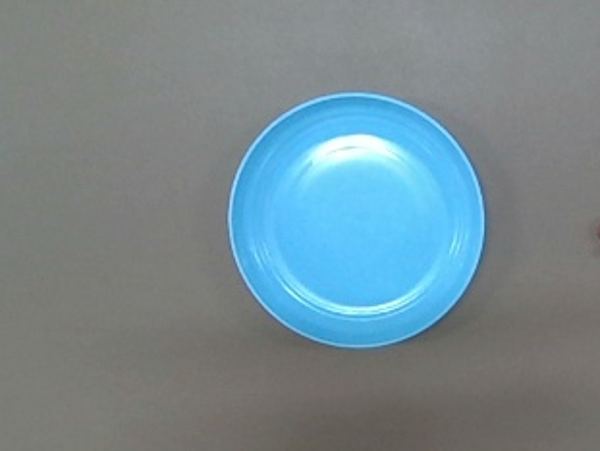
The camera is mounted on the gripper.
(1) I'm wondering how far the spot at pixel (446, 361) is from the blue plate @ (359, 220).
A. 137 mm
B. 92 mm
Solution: A.
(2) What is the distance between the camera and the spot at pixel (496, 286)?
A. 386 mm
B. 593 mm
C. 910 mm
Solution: B.
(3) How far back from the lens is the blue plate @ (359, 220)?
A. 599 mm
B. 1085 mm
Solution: A.
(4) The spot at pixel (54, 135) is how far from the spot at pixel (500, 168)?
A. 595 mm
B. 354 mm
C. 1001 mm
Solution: B.
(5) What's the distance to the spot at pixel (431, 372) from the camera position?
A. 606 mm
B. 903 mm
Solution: A.
